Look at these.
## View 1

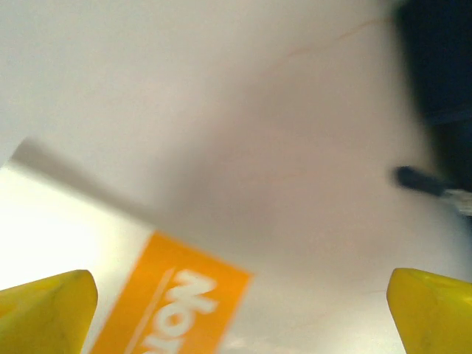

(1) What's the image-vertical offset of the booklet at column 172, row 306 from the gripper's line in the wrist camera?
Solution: You need 0.059 meters down.
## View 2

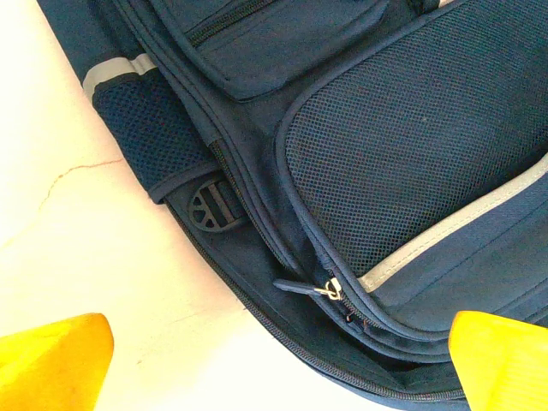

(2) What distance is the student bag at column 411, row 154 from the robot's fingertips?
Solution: About 0.130 meters straight-line.
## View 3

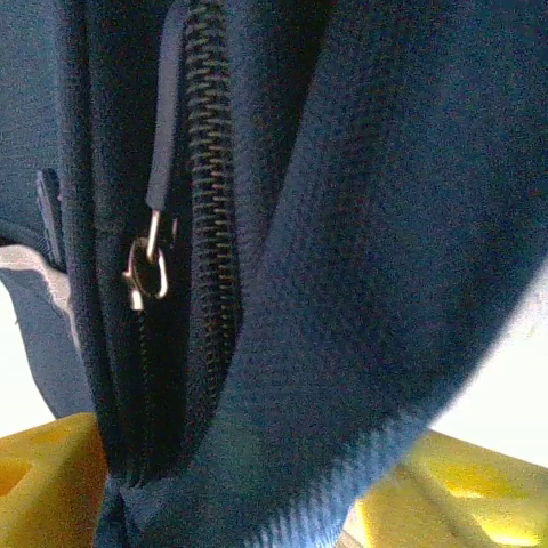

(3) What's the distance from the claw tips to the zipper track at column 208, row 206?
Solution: That's about 0.049 meters.
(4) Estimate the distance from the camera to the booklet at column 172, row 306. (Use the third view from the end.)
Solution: 0.157 meters from the camera.
